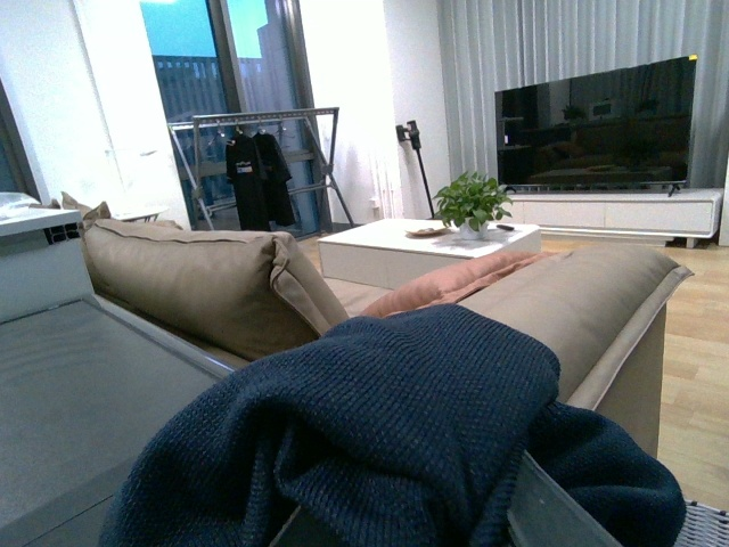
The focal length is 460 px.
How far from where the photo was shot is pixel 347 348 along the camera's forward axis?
0.243 ft

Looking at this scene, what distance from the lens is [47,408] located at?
333mm

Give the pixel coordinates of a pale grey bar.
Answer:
(558, 506)

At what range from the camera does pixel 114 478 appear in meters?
0.240

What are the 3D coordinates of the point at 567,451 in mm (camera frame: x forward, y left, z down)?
(97, -44, 37)

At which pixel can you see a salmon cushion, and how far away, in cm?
(456,286), 101.5 cm

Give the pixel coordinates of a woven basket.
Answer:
(709,528)

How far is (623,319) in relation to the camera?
0.773 meters

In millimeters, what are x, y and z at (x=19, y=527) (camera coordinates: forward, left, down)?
(213, 162, 116)

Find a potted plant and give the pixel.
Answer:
[469,204]

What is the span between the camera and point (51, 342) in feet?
1.550

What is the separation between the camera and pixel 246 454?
0.244ft

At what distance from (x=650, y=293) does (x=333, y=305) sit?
626mm

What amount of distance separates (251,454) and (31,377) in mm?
423

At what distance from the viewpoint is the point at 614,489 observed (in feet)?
0.311

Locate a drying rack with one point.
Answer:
(269,115)

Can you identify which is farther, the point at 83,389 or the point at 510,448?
the point at 83,389

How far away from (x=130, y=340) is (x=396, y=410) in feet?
1.472

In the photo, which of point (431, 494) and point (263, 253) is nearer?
point (431, 494)

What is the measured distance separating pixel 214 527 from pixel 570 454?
0.072 m

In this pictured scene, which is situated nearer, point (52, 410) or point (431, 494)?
point (431, 494)

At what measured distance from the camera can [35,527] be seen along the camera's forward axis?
0.690ft
